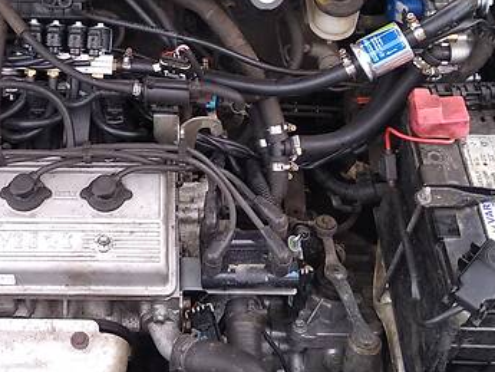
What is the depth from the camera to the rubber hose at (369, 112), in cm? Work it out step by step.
Edge pixels: (296, 156), (423, 78)
Physical size parallel to the image plane ~ 17.3 cm
Size in the image = sqrt((423 - 296)**2 + (156 - 78)**2) = 149 px
Focal length ~ 860 px
Distance = focal length * physical size / size in the image = 860 * 17.3 / 149 = 99.9 cm
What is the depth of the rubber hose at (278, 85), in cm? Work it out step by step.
Edge pixels: (205, 81), (354, 72)
Physical size parallel to the image plane ~ 17.4 cm
Size in the image = sqrt((354 - 205)**2 + (81 - 72)**2) = 149 px
Distance = focal length * physical size / size in the image = 860 * 17.4 / 149 = 100.4 cm
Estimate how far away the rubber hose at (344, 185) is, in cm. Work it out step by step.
Edge pixels: (311, 172), (385, 189)
Physical size parallel to the image plane ~ 9.3 cm
Size in the image = sqrt((385 - 311)**2 + (189 - 172)**2) = 76 px
Distance = focal length * physical size / size in the image = 860 * 9.3 / 76 = 105.2 cm
